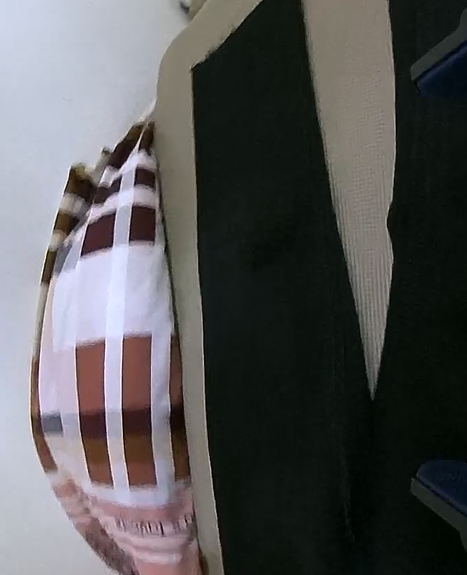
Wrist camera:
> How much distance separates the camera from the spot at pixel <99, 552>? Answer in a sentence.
The spot at pixel <99, 552> has a depth from the camera of 58.8 centimetres.
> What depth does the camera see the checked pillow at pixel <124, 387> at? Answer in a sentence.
The distance from the camera to the checked pillow at pixel <124, 387> is 45.7 centimetres.
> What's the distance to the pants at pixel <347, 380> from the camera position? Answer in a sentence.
Judging by eye, the pants at pixel <347, 380> are 29.1 centimetres from the camera.
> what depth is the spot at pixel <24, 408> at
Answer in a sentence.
The photo places the spot at pixel <24, 408> at a depth of 57.0 centimetres.
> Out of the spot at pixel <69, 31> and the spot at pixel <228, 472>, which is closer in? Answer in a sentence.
Of the spot at pixel <69, 31> and the spot at pixel <228, 472>, the camera is closer to the spot at pixel <228, 472>.
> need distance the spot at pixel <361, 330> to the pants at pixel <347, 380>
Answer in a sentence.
A straight line from the spot at pixel <361, 330> to the pants at pixel <347, 380> would be 3.8 centimetres long.
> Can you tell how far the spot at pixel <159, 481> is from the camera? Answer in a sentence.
Measured from the camera, the spot at pixel <159, 481> is 44.2 centimetres away.
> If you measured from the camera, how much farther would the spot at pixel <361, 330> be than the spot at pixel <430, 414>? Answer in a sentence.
The spot at pixel <361, 330> is farther from the camera than the spot at pixel <430, 414> by 5.4 centimetres.
